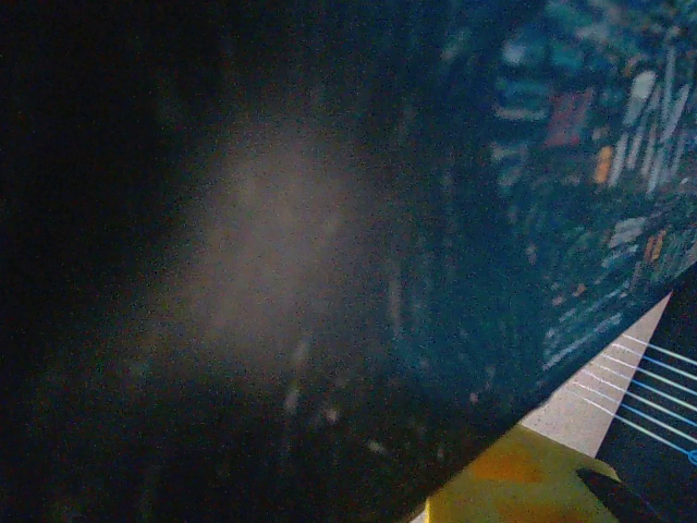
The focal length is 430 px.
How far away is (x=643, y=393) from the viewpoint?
56.9cm

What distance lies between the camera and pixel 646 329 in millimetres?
538

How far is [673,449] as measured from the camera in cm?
53.8

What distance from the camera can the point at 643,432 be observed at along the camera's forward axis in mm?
560

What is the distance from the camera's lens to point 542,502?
0.054 metres

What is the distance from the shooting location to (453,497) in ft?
0.181

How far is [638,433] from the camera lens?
564mm
